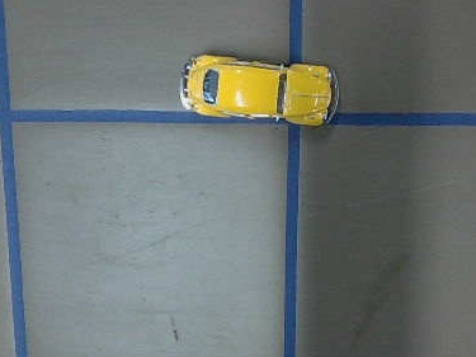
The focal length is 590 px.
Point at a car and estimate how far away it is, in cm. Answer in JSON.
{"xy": [221, 85], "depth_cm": 44.8}
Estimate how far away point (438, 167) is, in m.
0.497
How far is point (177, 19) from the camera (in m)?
0.473
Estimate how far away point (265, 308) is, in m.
0.520
